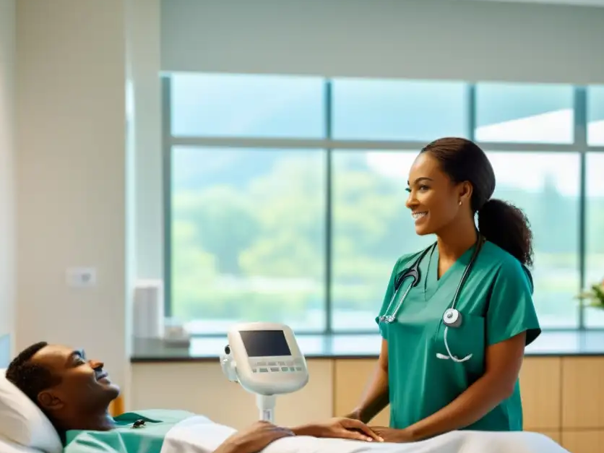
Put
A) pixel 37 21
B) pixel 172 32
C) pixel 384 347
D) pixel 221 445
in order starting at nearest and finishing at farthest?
pixel 221 445 → pixel 384 347 → pixel 37 21 → pixel 172 32

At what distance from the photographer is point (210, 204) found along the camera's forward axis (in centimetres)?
497

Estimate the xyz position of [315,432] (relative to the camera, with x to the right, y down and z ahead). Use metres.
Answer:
(0.03, 0.50, 2.09)

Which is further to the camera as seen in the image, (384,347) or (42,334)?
(42,334)

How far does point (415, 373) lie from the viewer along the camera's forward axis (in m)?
2.29

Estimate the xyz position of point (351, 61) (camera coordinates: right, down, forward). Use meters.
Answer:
(0.28, -0.93, 4.85)

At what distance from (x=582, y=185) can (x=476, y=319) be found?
10.9 feet

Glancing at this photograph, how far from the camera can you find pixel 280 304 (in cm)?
503

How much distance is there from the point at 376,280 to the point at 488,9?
1692 mm

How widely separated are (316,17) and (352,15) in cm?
20

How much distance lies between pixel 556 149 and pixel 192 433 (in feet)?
12.0

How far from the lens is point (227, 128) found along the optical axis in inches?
195

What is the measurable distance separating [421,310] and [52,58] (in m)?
2.12

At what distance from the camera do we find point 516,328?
6.93 feet

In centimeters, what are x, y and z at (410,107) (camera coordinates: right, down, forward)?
(64, -70, 507)

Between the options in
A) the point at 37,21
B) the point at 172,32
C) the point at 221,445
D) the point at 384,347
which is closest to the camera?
the point at 221,445

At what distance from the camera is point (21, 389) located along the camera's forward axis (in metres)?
2.14

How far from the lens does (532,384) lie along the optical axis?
4019 millimetres

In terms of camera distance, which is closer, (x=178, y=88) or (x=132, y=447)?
(x=132, y=447)

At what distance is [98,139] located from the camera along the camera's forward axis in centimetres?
368

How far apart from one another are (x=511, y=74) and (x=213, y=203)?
6.14 ft

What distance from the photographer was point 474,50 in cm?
494

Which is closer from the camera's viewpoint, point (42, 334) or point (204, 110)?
point (42, 334)
